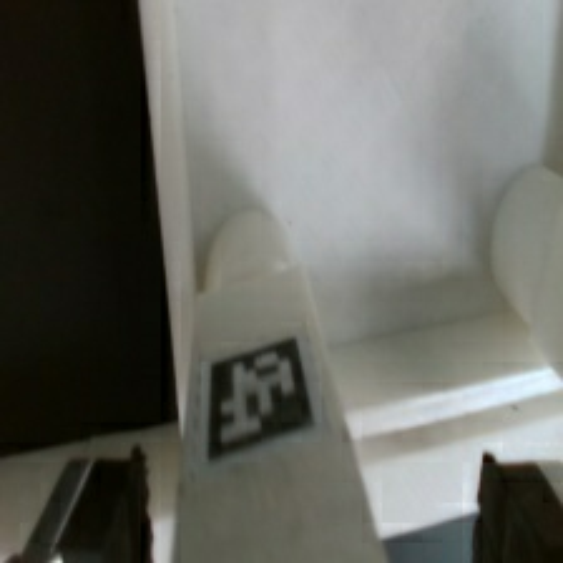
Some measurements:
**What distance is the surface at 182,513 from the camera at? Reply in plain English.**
About 2.6 inches from the camera.

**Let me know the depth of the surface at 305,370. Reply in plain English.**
It's 3.3 inches away.

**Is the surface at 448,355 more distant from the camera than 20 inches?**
No.

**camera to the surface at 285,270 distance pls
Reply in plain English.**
Around 4.5 inches.

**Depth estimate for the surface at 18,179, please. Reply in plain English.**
It's about 4.9 inches away.

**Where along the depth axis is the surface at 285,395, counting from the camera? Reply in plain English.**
Depth: 3.1 inches.

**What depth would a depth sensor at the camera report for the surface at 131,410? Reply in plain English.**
About 5.9 inches from the camera.

